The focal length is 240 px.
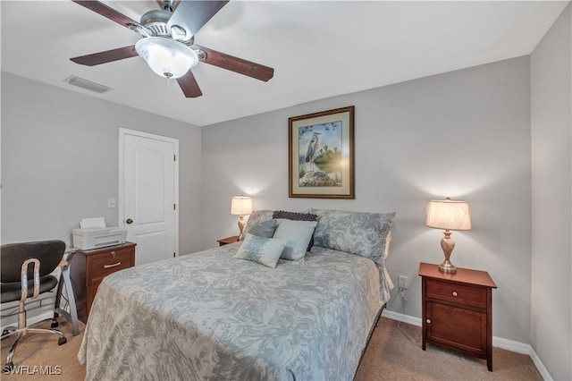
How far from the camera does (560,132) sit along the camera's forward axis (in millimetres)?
1554

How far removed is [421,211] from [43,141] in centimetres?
397

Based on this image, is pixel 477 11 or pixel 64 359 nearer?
pixel 477 11

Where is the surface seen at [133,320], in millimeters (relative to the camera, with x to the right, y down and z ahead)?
(-854, 728, 1339)

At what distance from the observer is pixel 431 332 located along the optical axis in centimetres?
197

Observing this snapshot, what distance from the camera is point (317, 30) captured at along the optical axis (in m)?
1.72

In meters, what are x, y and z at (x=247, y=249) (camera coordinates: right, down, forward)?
(-0.34, 0.51, 2.07)

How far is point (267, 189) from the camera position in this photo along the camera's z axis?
11.3 ft

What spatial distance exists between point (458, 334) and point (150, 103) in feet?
13.3

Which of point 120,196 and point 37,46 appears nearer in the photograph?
point 37,46

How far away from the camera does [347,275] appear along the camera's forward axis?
1694 mm

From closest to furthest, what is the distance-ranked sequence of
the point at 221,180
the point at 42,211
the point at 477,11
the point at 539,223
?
1. the point at 477,11
2. the point at 539,223
3. the point at 42,211
4. the point at 221,180

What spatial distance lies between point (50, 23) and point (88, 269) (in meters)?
2.13

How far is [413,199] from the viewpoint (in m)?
2.41

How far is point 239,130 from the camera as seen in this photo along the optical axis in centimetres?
377

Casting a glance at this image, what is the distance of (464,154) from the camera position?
2.20 meters

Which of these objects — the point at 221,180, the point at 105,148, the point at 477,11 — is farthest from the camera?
the point at 221,180

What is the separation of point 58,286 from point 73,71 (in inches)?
86.3

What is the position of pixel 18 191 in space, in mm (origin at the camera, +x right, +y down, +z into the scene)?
(-2636, 13, 2354)

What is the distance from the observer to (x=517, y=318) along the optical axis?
200 centimetres

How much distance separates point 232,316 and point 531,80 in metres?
2.84

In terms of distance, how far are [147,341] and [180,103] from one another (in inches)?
109

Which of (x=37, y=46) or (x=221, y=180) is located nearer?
(x=37, y=46)
